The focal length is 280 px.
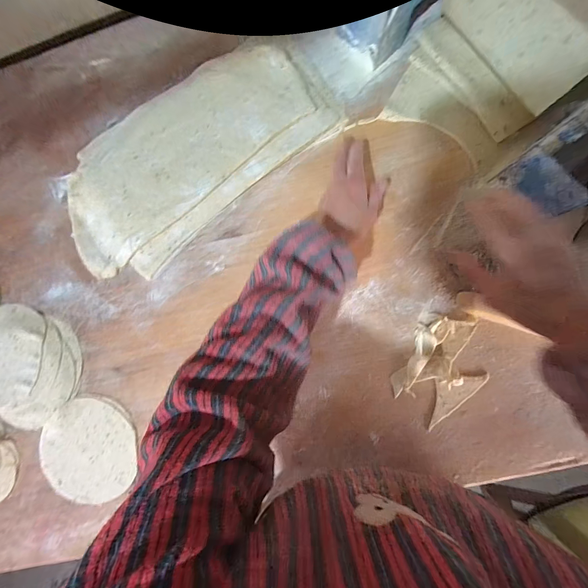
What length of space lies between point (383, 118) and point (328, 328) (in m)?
0.31

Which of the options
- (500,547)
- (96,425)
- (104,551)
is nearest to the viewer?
(104,551)

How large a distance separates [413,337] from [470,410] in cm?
12.2

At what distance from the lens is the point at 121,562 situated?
14.8 cm

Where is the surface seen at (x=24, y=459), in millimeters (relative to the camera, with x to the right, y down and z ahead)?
(-441, 271, 457)

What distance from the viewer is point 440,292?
38.7 cm

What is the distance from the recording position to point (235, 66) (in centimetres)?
39.9

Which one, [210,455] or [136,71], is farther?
[136,71]

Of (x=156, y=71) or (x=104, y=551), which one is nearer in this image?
(x=104, y=551)

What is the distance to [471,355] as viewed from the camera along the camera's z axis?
0.38 metres

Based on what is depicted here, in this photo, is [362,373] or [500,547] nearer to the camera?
[500,547]

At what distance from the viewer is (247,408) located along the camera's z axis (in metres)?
0.22

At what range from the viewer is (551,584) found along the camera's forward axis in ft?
0.56

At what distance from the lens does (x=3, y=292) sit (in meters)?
0.45

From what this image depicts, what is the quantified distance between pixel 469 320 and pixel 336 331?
0.590ft

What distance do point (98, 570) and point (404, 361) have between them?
0.36 meters

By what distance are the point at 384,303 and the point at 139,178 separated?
0.40 metres

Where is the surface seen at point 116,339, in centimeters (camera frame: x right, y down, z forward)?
(-27.9, 7.1, 43.8)

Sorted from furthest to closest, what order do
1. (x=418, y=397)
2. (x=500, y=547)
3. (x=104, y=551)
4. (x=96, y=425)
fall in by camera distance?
(x=96, y=425)
(x=418, y=397)
(x=500, y=547)
(x=104, y=551)

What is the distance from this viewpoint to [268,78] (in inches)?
15.38

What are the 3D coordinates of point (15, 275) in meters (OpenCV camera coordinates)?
(-0.454, -0.029, 0.455)

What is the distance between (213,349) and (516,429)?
0.41 meters

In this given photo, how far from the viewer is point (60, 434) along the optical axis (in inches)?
17.45
